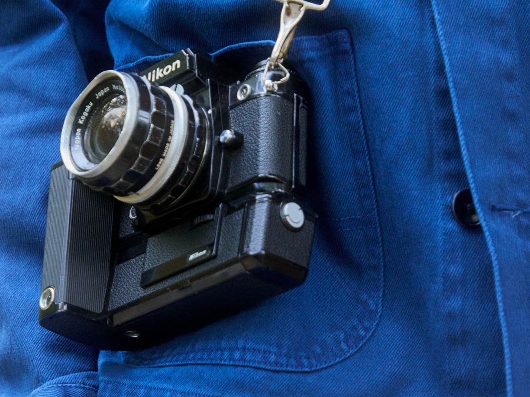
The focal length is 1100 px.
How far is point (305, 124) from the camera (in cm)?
58.3
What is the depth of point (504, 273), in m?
0.535
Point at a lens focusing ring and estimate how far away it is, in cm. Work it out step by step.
Position in the image: (131, 139)
Opposite edges: (95, 188), (146, 80)
Apparent span = sqrt((146 - 95)^2 + (188 - 80)^2) = 119 px
True span: about 6.1 cm
Distance from the camera = focal length * true span / apparent span = 1100 * 6.1 / 119 = 56.4 cm
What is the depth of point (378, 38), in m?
0.566
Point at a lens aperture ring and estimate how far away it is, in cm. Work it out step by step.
Position in the image: (150, 142)
Opposite edges: (133, 193), (161, 89)
Apparent span = sqrt((161 - 133)^2 + (193 - 89)^2) = 108 px
True span: about 5.5 cm
Distance from the camera = focal length * true span / apparent span = 1100 * 5.5 / 108 = 56.0 cm
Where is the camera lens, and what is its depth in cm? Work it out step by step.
Position in the image: (134, 139)
Opposite edges: (67, 116), (198, 161)
Apparent span = sqrt((198 - 67)^2 + (161 - 116)^2) = 139 px
True span: about 7.2 cm
Distance from the camera = focal length * true span / apparent span = 1100 * 7.2 / 139 = 57.0 cm
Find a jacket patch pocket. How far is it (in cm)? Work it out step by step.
Position in the image: (336, 239)
Opposite edges: (280, 367), (347, 33)
Apparent span = sqrt((347 - 280)^2 + (367 - 33)^2) = 341 px
True span: about 18.1 cm
Distance from the camera = focal length * true span / apparent span = 1100 * 18.1 / 341 = 58.4 cm
